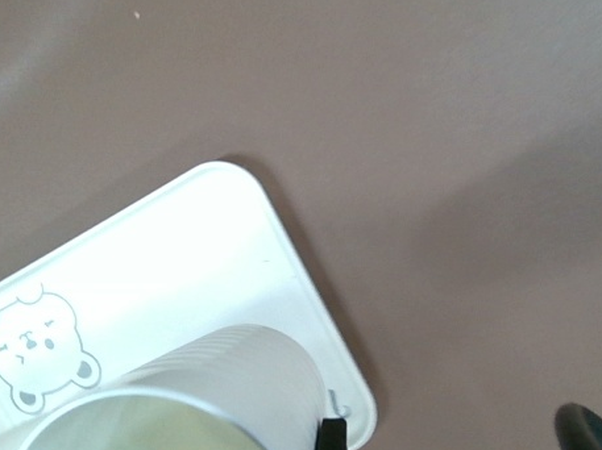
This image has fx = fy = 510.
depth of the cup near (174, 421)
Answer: 18.3 cm.
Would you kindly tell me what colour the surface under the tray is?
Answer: The surface under the tray is a greyish brown.
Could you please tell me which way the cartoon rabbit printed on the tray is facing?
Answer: The cartoon animal printed on the tray looks like a bear, not a rabbit.
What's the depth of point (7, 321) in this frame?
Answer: 42.2 cm.
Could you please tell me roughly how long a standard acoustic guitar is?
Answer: About 1 metre
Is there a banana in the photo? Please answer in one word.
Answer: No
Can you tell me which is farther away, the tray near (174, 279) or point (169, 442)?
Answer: The tray near (174, 279).
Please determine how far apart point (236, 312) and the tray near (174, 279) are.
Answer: 5.1 cm.
